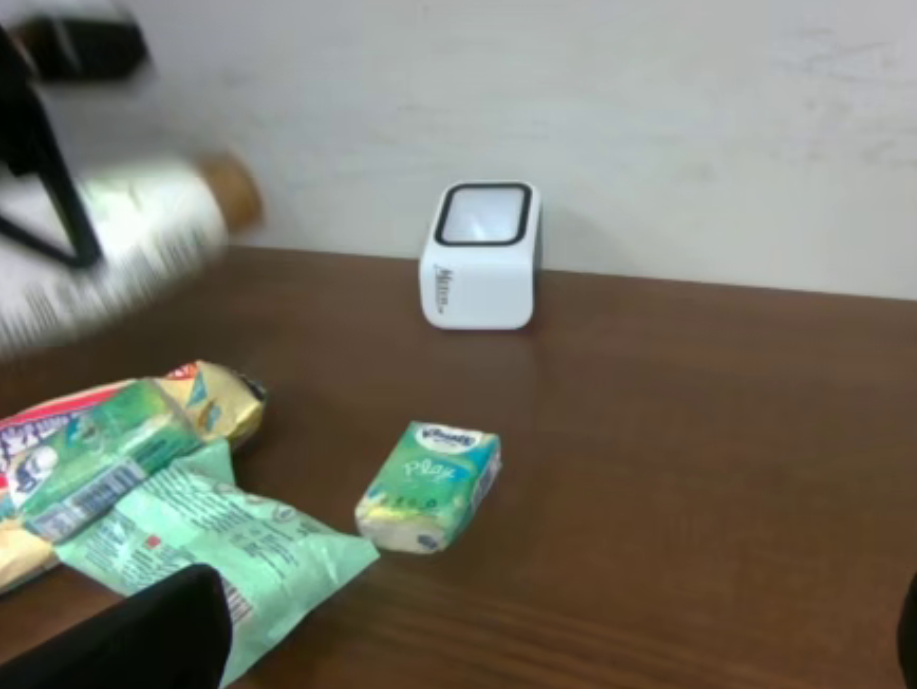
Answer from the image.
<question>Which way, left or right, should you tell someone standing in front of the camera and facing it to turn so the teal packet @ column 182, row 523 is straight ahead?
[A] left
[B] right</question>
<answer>B</answer>
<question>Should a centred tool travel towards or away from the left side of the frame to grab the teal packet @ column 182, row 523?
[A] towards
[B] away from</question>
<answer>A</answer>
